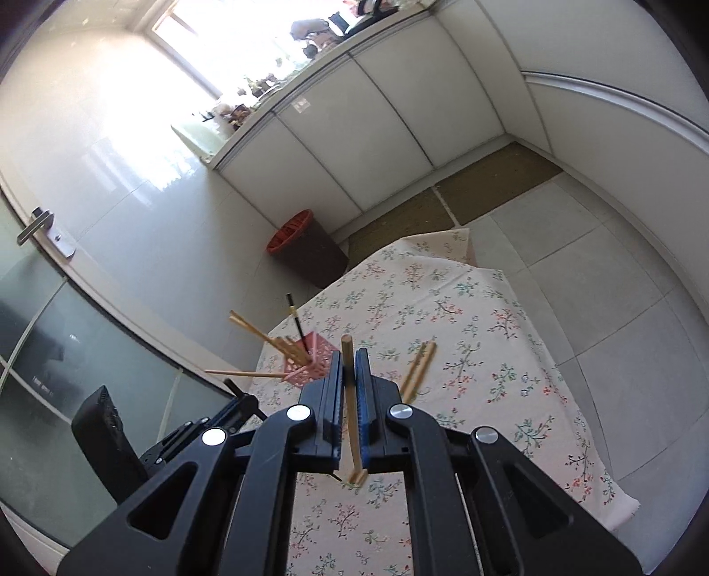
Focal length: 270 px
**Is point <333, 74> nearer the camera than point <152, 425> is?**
Nope

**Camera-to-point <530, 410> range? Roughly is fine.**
About 240 mm

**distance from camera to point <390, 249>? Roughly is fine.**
About 587 mm

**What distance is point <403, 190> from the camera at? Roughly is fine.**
About 1191 mm

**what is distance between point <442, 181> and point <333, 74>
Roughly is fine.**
About 684 mm

